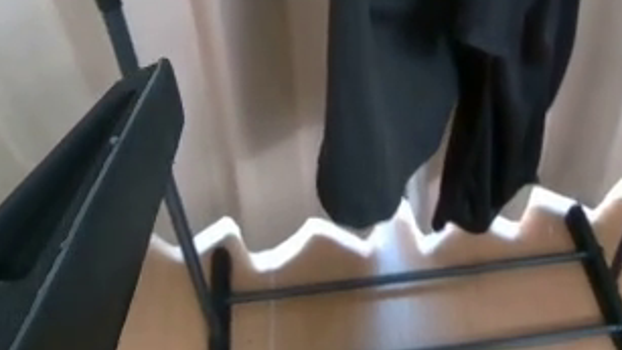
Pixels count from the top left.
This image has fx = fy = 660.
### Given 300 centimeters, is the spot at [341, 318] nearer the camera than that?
yes

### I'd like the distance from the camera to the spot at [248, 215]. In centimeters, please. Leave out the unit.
131.9

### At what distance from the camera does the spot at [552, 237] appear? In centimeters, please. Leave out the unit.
137.4

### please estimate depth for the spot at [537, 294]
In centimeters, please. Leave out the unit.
129.3

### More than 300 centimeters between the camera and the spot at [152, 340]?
no

